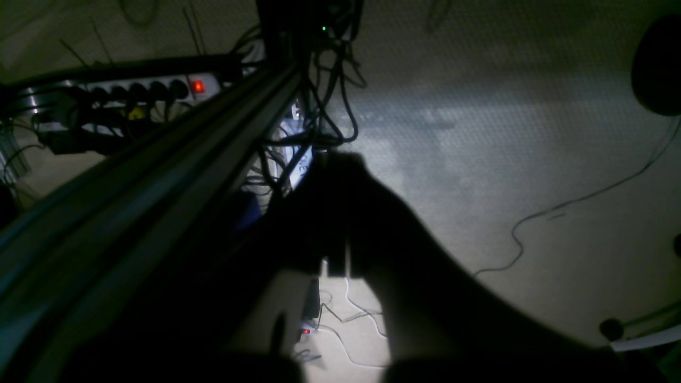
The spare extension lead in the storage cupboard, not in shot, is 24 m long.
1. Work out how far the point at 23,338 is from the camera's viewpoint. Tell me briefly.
The point at 23,338 lies at roughly 10cm from the camera.
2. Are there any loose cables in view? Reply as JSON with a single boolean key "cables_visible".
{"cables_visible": true}
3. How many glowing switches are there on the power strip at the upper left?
There is one glowing switch on the power strip.
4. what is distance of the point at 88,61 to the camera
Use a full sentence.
The photo places the point at 88,61 at a depth of 62cm.
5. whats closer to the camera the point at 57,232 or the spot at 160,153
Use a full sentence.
Between the point at 57,232 and the spot at 160,153, the one that comes first in depth is the point at 57,232.
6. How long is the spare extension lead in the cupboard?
24 m
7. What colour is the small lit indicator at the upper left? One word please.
Red
